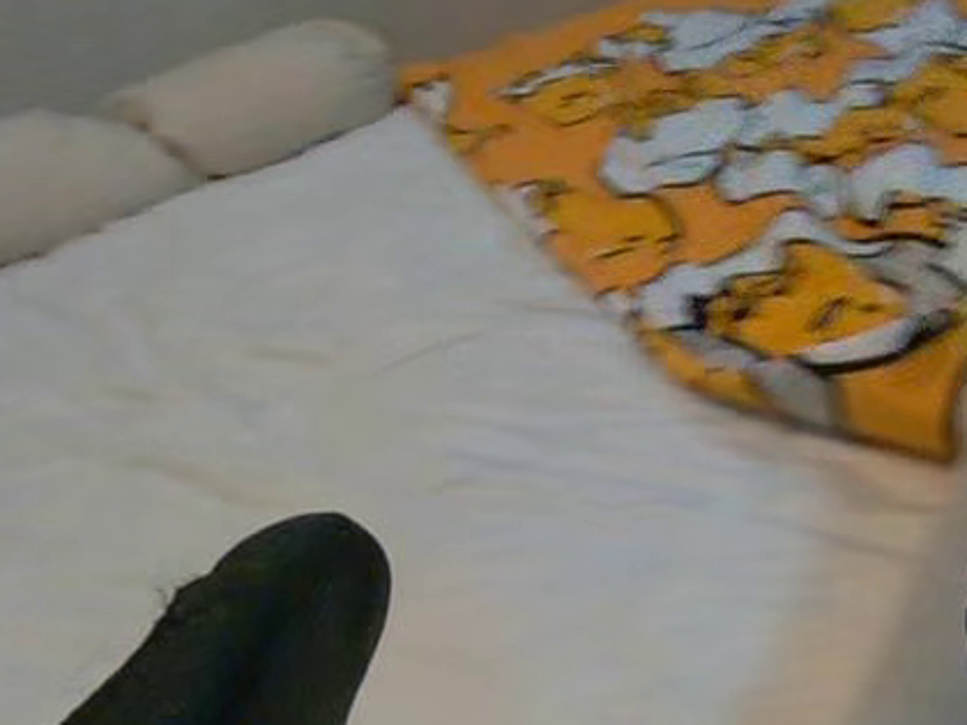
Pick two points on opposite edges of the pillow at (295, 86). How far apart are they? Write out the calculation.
Physical size ~ 25.8 cm
Opposite edges: (162, 140), (385, 51)
Size in the image = sqrt((385 - 162)**2 + (140 - 51)**2) = 240 px
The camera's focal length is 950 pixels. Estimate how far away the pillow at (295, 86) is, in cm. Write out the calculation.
Depth = focal length * physical size / size in the image = 950 * 25.8 / 240 = 102.1 cm
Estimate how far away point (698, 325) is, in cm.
53.4
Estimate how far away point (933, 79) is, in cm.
74.4
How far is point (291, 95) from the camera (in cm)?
99.1
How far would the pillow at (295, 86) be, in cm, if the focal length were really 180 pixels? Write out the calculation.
Depth = focal length * physical size / size in the image = 180 * 25.8 / 240 = 19.4 cm
